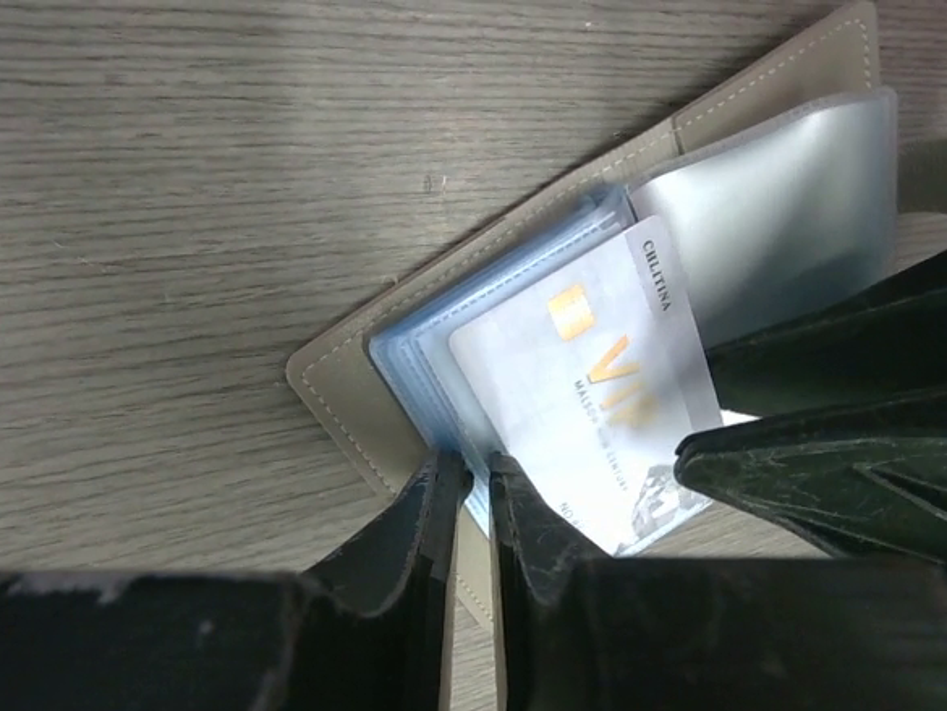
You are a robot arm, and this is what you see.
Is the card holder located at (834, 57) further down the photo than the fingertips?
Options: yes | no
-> no
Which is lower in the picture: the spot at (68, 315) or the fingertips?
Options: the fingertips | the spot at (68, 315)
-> the fingertips
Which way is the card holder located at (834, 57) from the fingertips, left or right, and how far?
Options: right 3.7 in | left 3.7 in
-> right 3.7 in
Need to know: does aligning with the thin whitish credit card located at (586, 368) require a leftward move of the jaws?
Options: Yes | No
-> No
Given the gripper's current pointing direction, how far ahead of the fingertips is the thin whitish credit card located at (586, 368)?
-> 0.6 in
